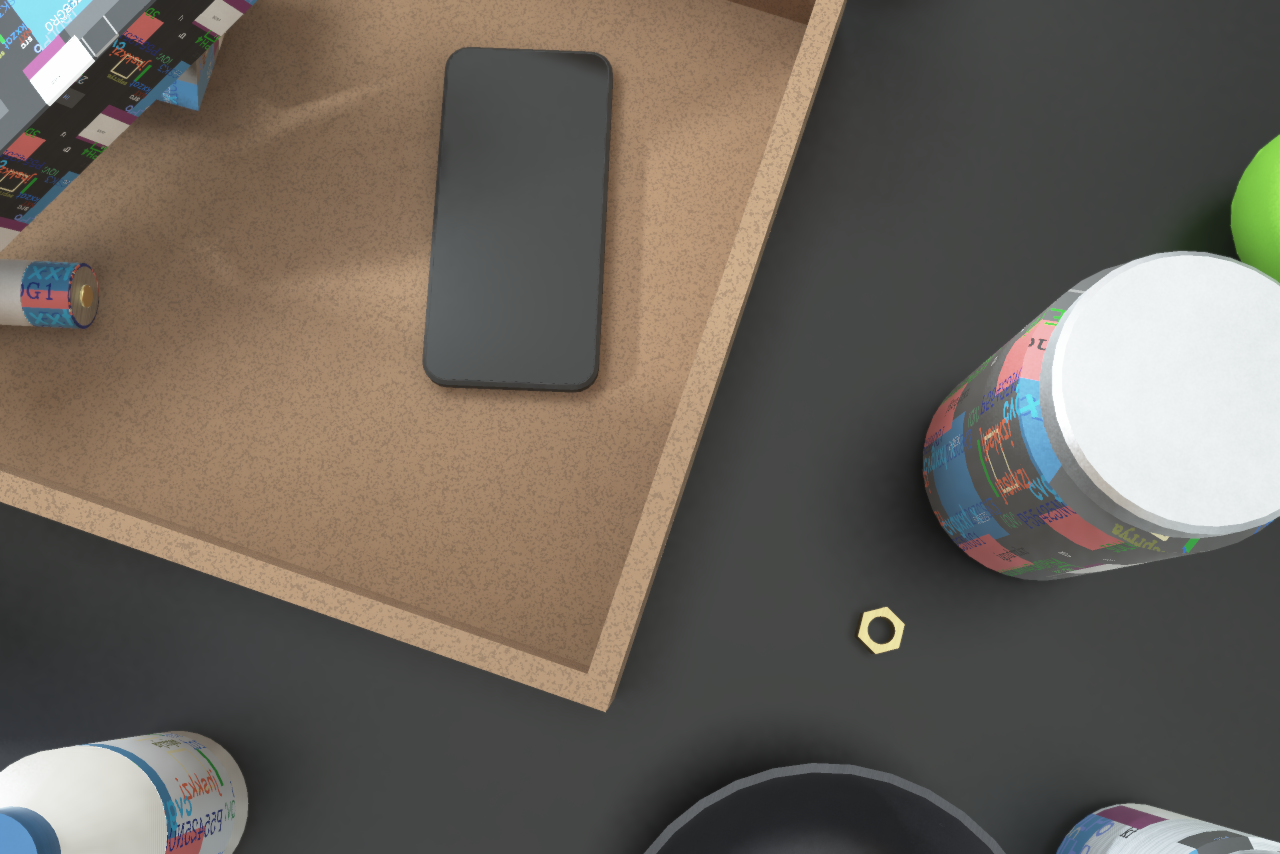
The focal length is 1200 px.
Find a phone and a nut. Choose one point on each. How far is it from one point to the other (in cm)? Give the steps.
Phone: pixel (519, 221), depth ≈ 48.6 cm
Nut: pixel (893, 625), depth ≈ 46.0 cm
Difference in the image plane ≈ 21.6 cm
Depth difference = 48.6 − 46.0 = 2.6 cm
Total distance = √(difference in the image plane² + depth difference²) = √(21.6² + 2.6²) = 21.8 cm
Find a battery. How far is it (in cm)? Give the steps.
Location: (47, 294)
Opposite edges: (47, 326), (50, 261)
Apparent size = √((50 − 47)² + (326 − 261)²) = 65 px
Physical size ≈ 2.5 cm
Depth = focal length × physical size ÷ apparent size = 1200 × 2.5 ÷ 65 = 46.2 cm
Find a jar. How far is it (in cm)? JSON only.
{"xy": [1118, 424], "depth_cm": 33.0}
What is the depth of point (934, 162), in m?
0.503
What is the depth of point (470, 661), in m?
0.346
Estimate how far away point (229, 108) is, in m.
0.504
